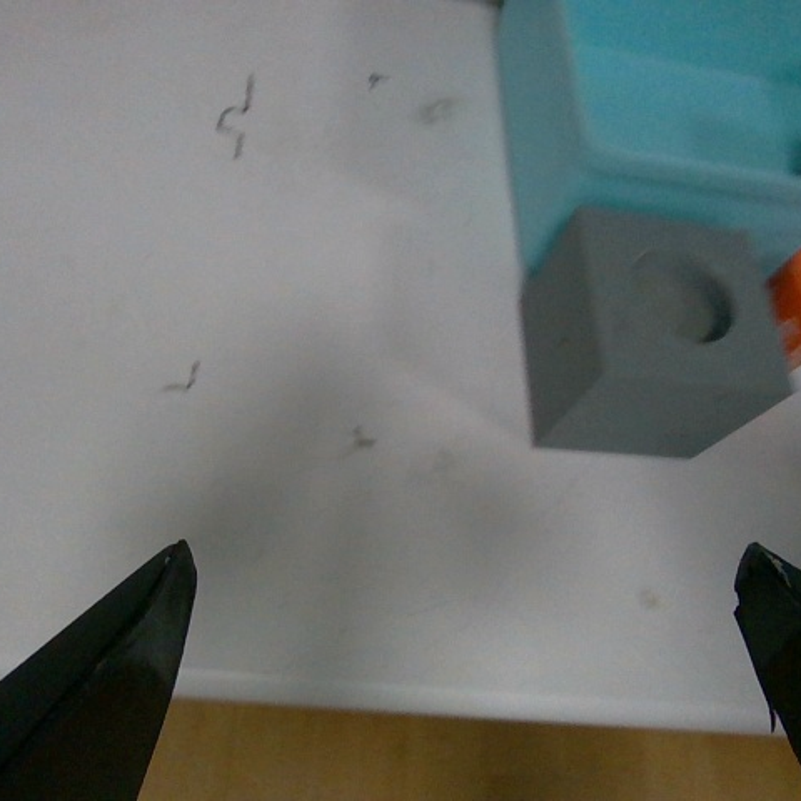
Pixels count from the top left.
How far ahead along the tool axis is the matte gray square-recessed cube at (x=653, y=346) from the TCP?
~17.8 centimeters
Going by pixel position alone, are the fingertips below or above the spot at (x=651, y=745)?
above
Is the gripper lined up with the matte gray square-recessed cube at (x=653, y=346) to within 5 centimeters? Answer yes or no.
no
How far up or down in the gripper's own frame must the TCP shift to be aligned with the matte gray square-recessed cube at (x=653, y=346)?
4.7 centimeters down
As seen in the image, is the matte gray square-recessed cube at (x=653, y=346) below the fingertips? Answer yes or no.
no
